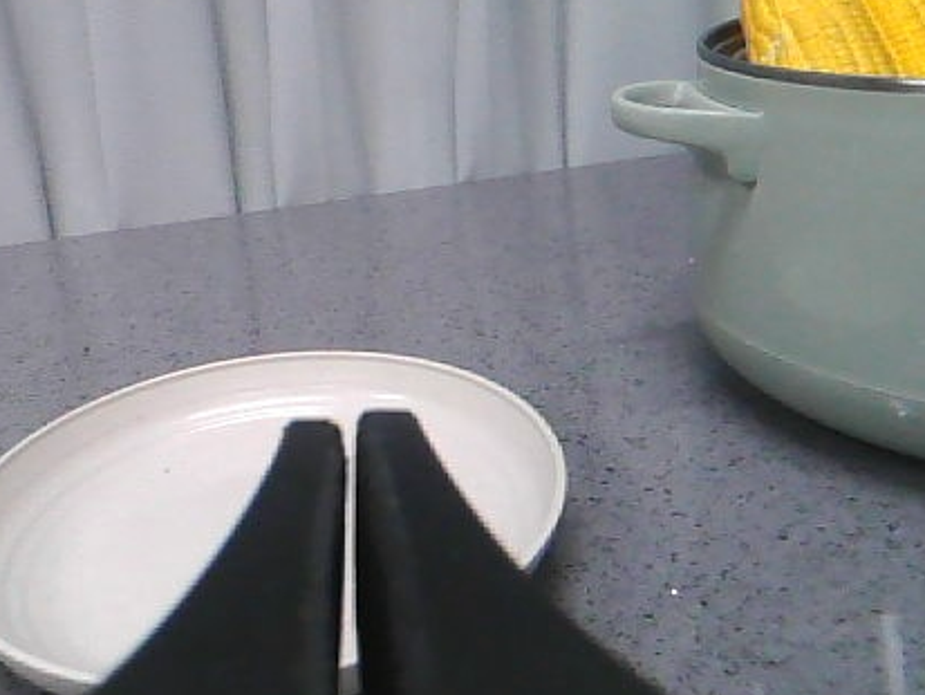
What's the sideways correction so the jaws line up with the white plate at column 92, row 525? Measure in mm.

About 84 mm to the left, I think.

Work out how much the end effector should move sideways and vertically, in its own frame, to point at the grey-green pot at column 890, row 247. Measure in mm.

Go 171 mm to the right and 65 mm down.

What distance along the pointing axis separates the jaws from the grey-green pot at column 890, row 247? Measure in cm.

Estimated 21.2 cm.

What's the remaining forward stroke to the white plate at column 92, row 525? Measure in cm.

About 21.7 cm, forward only.

